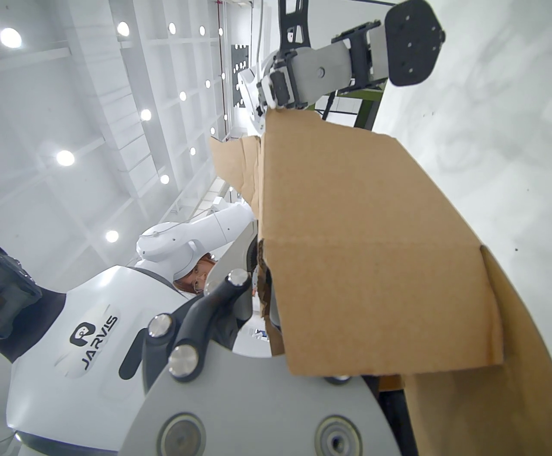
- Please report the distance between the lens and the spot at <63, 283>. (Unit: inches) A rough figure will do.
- Close to 133 inches.
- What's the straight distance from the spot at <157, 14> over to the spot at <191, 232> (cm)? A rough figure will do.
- About 563 centimetres apart.
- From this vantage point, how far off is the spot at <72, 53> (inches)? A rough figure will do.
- Looks like 117 inches.
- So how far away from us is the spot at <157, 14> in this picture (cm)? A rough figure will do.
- Estimated at 382 centimetres.
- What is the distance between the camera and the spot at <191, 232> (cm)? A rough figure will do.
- It's 50 centimetres away.
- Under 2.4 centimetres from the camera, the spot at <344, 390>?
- no
